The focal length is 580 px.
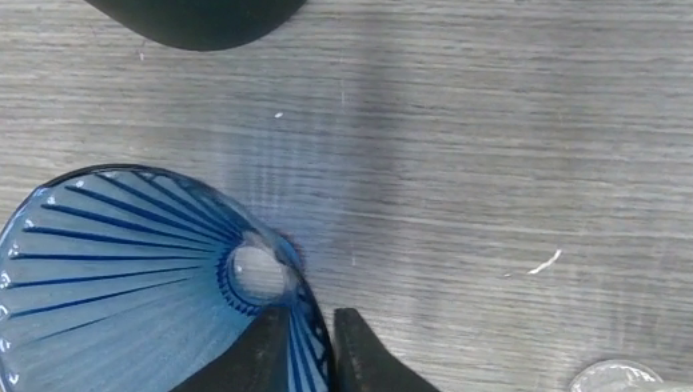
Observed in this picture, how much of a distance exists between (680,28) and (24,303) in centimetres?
19.6

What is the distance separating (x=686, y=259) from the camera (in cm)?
18.4

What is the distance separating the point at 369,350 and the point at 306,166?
0.102 m

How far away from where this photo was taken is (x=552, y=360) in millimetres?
196

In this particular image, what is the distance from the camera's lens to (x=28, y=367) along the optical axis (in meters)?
0.139

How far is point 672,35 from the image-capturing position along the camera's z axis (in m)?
0.176

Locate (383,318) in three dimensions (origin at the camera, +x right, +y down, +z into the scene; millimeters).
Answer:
(13, 44, 204)

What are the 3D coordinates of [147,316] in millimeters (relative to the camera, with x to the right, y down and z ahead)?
(-59, 36, 166)

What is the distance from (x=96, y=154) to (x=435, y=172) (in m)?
0.124

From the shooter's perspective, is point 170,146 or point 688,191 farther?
point 170,146

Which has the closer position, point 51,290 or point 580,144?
point 51,290

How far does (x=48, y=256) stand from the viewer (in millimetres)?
144

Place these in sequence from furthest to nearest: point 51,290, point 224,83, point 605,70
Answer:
point 224,83 → point 605,70 → point 51,290

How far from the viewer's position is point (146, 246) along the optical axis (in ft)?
0.545

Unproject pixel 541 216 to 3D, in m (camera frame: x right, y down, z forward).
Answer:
(0.063, 0.007, 0.190)

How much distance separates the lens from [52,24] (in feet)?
0.681

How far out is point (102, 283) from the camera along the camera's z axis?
0.514ft

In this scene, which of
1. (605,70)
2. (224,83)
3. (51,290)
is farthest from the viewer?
(224,83)

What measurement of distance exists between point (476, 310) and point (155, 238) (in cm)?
10.8

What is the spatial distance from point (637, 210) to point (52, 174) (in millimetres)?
206

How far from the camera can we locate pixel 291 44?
0.639ft

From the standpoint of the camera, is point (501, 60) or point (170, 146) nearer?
point (501, 60)

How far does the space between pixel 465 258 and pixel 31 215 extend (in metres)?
0.132
